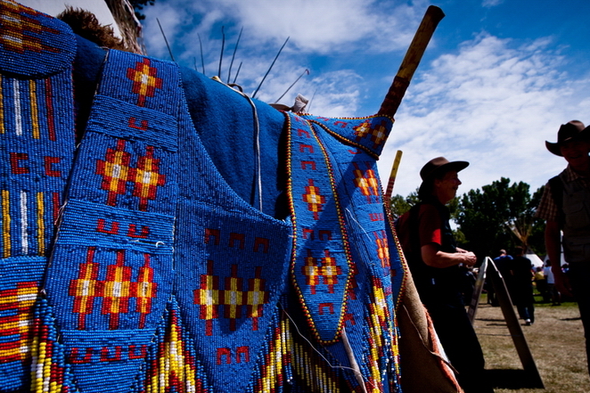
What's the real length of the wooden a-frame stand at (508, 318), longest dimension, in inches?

42.3

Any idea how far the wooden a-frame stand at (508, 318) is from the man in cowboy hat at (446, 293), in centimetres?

125.0

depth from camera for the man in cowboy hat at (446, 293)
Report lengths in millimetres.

2569

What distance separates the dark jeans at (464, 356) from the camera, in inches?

98.9

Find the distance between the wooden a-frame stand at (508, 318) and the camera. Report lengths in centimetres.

346.9

